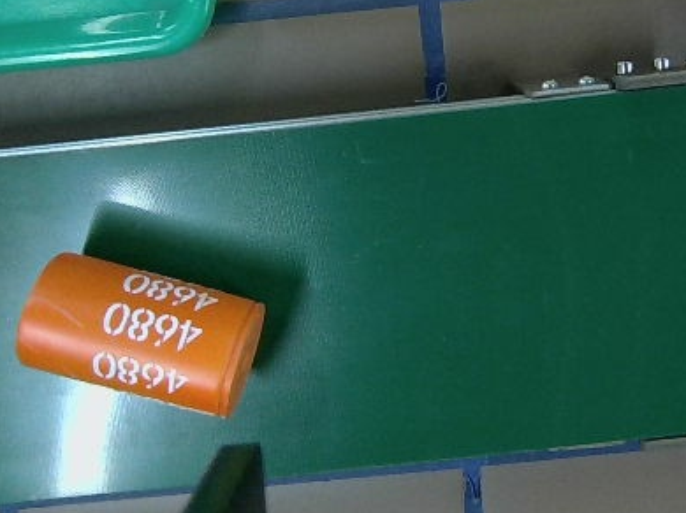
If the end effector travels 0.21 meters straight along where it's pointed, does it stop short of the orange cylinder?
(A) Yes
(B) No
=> B
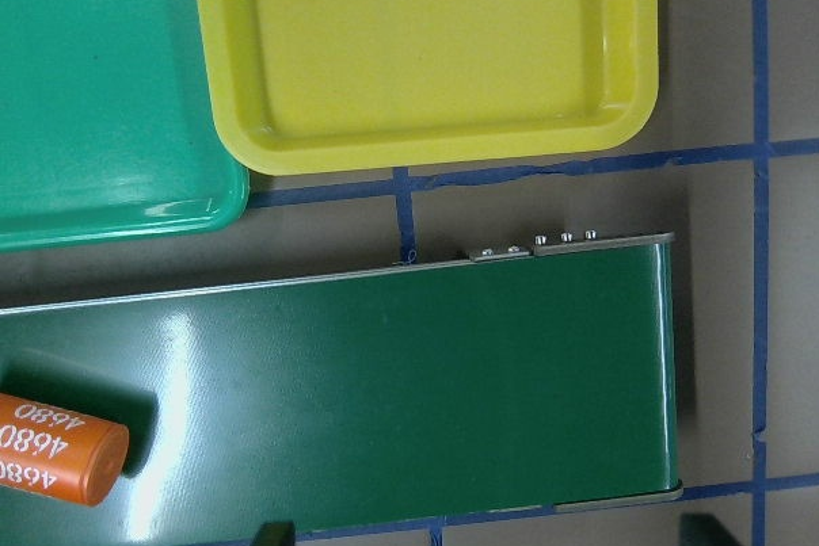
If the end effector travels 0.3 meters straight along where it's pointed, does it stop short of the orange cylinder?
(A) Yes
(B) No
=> B
